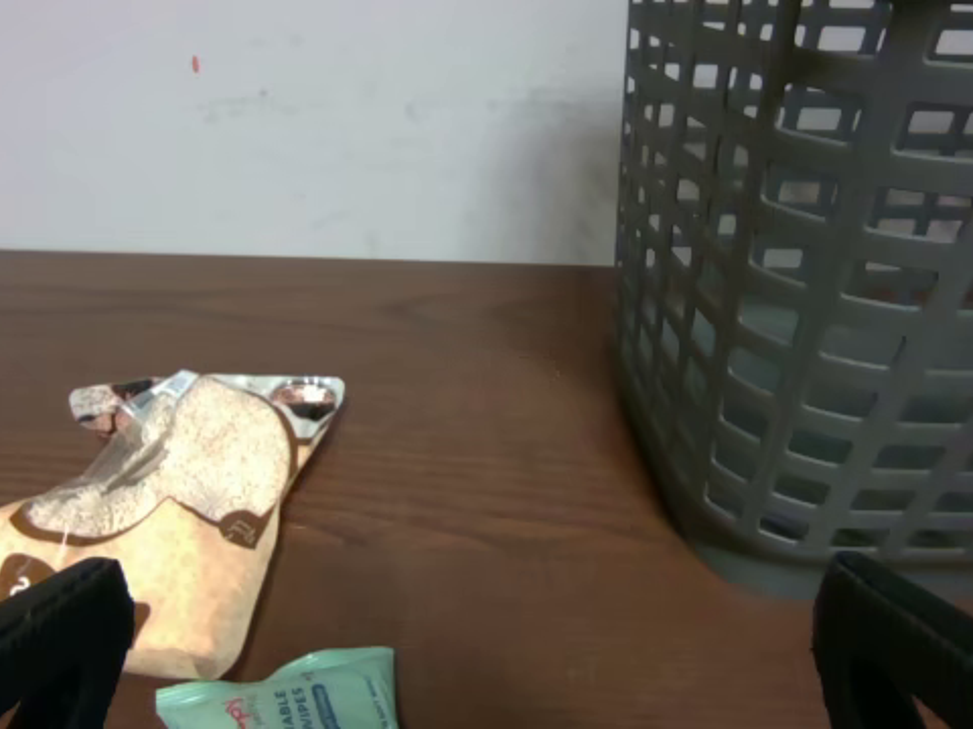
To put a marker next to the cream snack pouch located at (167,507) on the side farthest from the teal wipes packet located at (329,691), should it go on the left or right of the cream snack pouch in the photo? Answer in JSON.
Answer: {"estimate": "left"}
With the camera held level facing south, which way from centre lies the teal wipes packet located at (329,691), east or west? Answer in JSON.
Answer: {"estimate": "east"}
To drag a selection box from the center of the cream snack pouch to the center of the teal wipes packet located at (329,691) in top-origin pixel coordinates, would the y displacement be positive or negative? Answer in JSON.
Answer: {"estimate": "positive"}
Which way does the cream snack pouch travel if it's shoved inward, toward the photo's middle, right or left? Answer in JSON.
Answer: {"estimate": "right"}
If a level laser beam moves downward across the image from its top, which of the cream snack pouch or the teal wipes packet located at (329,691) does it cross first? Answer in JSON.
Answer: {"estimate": "the cream snack pouch"}
